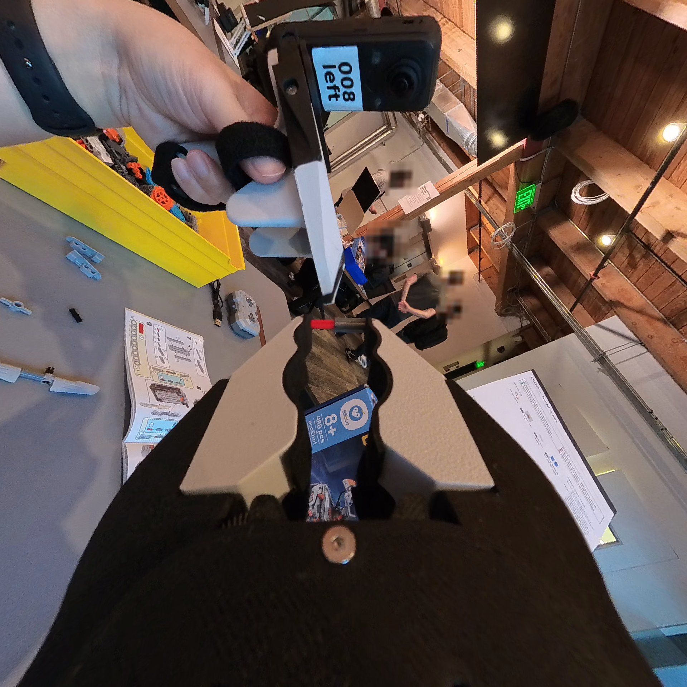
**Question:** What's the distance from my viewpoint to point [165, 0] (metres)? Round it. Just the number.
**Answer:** 1.0

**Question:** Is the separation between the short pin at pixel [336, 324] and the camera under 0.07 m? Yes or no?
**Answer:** no

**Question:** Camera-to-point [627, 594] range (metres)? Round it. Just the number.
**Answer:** 3.1

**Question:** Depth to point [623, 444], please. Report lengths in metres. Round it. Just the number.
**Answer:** 3.5

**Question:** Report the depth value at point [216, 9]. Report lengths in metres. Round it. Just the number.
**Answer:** 1.7

